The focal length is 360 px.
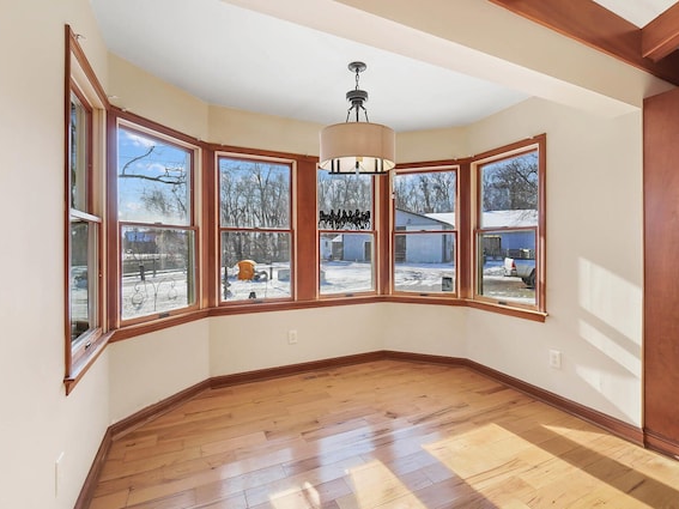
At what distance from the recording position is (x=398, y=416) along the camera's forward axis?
9.10 ft

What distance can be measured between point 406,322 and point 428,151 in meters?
1.91

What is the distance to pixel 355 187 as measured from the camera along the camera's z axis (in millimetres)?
4004

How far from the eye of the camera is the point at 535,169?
3.13 metres

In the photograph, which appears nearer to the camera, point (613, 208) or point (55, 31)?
point (55, 31)

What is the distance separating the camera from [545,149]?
9.73ft

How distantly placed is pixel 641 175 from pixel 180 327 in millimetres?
3556

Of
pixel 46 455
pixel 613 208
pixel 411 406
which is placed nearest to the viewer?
pixel 46 455

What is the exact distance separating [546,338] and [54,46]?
3.62 meters

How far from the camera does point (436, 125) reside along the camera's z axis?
377cm

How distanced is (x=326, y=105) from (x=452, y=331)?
2.62 m

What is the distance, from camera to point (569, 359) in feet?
9.12

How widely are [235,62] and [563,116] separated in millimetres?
2537

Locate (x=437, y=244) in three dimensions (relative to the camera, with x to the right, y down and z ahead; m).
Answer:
(1.09, -0.11, 3.96)

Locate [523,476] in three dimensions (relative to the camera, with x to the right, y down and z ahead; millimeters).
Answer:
(1054, 1263, 2018)

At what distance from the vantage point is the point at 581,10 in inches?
77.9

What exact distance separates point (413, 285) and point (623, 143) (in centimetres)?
230

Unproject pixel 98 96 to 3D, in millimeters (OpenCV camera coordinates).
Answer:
(-1432, -944, 2231)

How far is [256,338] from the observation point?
3.55m

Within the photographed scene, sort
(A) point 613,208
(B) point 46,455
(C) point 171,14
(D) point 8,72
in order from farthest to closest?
(A) point 613,208, (C) point 171,14, (B) point 46,455, (D) point 8,72

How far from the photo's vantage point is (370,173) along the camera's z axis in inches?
99.7

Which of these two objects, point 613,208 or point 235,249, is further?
point 235,249
